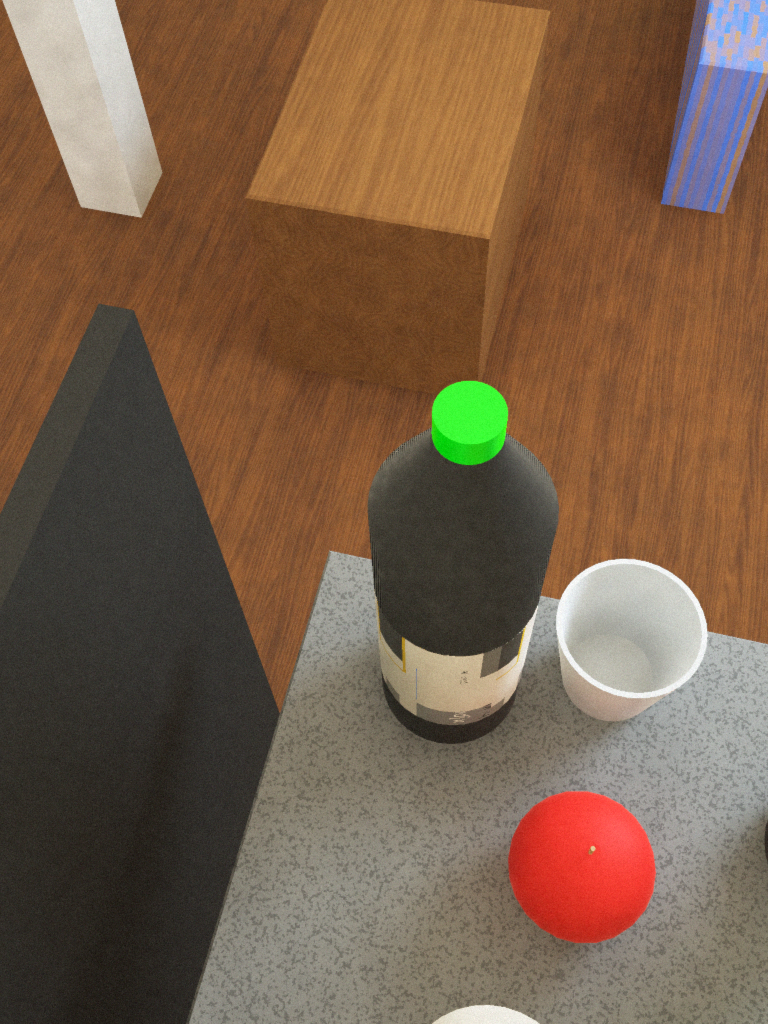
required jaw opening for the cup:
89 millimetres
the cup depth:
709 millimetres
